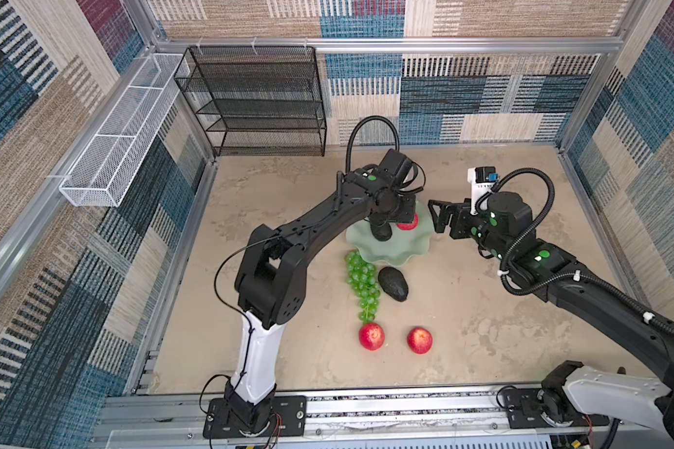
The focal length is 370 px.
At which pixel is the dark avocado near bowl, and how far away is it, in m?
(392, 280), 0.885 m
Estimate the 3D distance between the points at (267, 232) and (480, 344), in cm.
57.7
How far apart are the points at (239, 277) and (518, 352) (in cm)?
64.0
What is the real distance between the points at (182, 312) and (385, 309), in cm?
49.4
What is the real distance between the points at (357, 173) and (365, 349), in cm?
40.0
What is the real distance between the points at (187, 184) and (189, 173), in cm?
3.5
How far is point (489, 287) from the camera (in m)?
0.93
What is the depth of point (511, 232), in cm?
59.9
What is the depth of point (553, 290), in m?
0.55
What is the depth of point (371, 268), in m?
0.92
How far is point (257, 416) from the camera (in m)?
0.65
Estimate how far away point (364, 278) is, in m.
0.89
